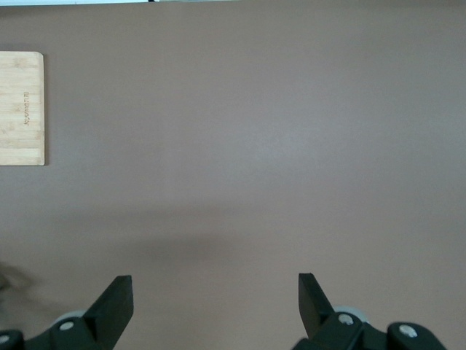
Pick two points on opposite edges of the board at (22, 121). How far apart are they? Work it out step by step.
Actual span: about 23.9 cm
Opposite edges: (22, 52), (22, 165)
Span in the image = 165 - 52 = 113 px
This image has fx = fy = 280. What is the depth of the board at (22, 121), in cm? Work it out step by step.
Depth = focal length * actual span / span in the image = 280 * 23.9 / 113 = 59.2 cm
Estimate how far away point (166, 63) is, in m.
0.602
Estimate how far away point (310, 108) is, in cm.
60.3
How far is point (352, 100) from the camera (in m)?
0.602
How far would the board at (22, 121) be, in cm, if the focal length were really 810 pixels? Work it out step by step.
Depth = focal length * actual span / span in the image = 810 * 23.9 / 113 = 171.3 cm
